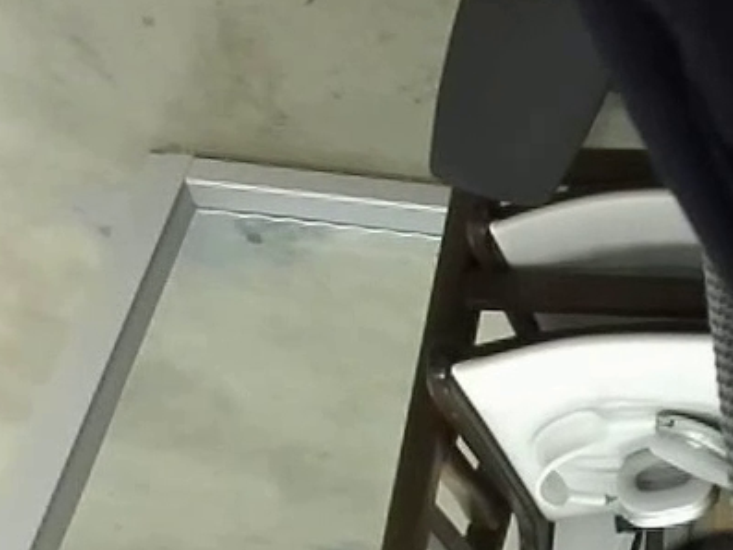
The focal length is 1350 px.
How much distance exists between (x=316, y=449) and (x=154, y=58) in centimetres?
96.3

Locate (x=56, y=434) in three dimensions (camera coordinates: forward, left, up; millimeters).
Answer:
(1875, 385, -207)

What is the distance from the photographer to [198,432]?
2659mm

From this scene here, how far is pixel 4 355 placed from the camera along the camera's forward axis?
2649mm

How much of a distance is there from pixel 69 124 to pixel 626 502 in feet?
3.689

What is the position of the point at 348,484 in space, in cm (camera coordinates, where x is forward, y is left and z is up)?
(270.9, 3.0, -40.9)

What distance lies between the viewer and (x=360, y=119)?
6.226 ft

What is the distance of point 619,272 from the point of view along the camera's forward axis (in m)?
1.253

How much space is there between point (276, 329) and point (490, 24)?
1.529 m

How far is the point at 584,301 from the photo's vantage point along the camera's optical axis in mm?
1208

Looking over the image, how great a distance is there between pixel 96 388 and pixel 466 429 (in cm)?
82.7

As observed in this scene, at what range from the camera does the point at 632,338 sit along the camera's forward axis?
1104mm

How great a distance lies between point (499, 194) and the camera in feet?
2.997

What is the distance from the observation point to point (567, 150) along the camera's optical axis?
0.847 meters

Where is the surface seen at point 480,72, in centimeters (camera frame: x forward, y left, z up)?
(84.4, -7.1, 12.5)

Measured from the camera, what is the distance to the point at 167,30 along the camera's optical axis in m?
1.854
